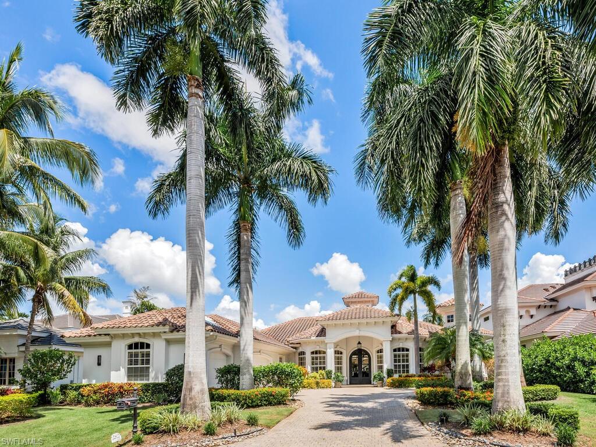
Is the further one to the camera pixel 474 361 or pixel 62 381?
pixel 62 381

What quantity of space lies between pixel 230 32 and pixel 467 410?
44.0 ft

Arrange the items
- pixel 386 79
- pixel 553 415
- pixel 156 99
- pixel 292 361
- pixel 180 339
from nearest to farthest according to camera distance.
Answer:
pixel 553 415 → pixel 386 79 → pixel 156 99 → pixel 180 339 → pixel 292 361

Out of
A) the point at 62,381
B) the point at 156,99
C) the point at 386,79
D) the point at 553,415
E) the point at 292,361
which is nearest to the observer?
the point at 553,415

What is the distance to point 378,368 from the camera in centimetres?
3183

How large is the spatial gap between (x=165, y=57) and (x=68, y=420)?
500 inches

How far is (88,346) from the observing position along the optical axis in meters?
21.1

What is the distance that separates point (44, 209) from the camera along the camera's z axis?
15.1 metres

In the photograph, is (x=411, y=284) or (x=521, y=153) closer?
(x=521, y=153)

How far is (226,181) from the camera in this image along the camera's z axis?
18.6m

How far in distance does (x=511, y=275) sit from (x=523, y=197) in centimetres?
459

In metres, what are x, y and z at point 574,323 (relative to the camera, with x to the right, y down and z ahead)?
(15.73, 5.70, 24.89)

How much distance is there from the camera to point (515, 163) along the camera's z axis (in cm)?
1347

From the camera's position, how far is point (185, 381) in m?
11.9

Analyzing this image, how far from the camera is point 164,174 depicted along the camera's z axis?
59.8ft

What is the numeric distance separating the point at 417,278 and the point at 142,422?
74.8 feet

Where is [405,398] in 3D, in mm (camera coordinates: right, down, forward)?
(4617, 7505, 18734)

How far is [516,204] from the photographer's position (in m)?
14.0

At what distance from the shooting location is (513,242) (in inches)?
422

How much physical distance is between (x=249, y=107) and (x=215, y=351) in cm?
1104

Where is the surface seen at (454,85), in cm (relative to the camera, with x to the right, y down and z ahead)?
(412, -362, 1151)

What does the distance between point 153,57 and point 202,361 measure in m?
10.1

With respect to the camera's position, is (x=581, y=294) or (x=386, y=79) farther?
(x=581, y=294)
